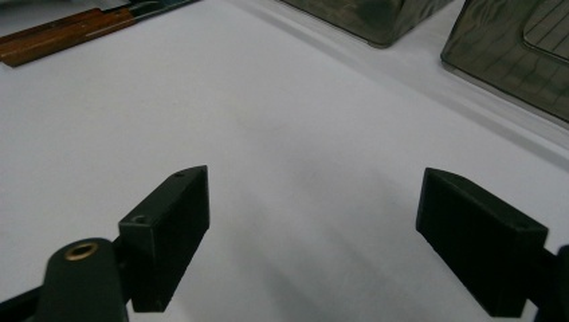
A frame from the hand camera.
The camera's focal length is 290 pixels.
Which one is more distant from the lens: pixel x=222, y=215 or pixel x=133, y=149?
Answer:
pixel x=133, y=149
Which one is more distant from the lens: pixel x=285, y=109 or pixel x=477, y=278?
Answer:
pixel x=285, y=109
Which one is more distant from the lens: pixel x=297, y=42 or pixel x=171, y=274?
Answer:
pixel x=297, y=42
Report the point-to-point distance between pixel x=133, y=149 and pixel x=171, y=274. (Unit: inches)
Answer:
4.6
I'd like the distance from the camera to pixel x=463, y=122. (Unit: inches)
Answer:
6.6
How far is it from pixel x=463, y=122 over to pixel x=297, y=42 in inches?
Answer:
5.0
